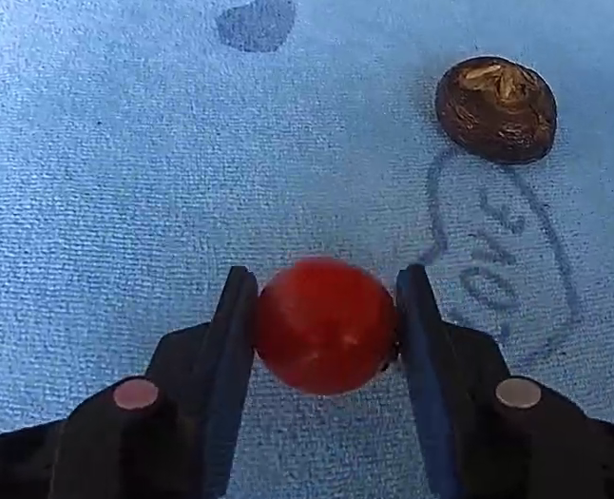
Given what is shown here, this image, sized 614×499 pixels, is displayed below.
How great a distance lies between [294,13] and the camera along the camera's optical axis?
21.5cm

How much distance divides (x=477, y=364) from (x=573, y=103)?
0.484 feet

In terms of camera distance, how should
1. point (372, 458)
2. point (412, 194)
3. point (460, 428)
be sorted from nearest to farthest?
point (460, 428) < point (372, 458) < point (412, 194)

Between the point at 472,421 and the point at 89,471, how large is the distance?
53 mm

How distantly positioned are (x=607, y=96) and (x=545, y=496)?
7.34 inches

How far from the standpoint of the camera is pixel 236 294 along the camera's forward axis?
11.4 cm

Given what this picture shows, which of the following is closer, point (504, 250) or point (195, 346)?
point (195, 346)

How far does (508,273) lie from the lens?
16.3 centimetres

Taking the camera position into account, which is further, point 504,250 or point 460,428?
point 504,250

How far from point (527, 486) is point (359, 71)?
16.4 centimetres

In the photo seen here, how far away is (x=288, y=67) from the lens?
7.84 inches

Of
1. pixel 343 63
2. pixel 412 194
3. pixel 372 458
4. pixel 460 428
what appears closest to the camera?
pixel 460 428

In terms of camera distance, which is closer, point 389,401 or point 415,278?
point 415,278

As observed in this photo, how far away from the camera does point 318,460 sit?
0.133 metres

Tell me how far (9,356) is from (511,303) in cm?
13.6

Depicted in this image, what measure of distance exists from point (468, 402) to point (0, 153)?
0.160 metres

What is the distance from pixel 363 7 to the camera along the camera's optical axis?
0.220 m

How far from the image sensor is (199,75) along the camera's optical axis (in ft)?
0.637

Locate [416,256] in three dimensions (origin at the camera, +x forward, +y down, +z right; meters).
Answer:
(0.164, 0.002, 0.031)

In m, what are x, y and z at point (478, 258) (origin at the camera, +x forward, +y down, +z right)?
(0.165, 0.003, 0.049)

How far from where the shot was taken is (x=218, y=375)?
0.300 feet

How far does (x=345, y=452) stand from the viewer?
135mm

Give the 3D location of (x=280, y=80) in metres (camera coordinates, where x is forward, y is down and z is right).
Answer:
(0.196, -0.058, -0.009)
